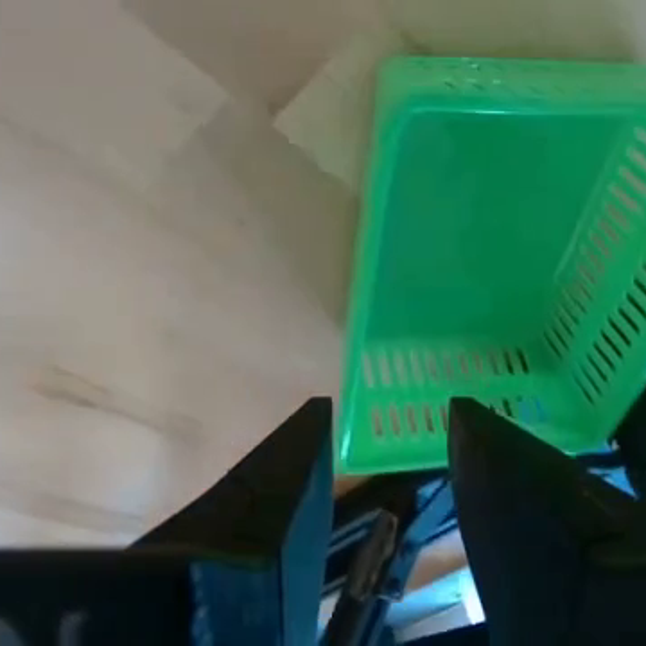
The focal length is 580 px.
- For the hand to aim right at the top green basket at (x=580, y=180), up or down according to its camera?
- up
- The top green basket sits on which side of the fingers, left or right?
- right
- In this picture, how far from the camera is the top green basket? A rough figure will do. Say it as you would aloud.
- eight inches
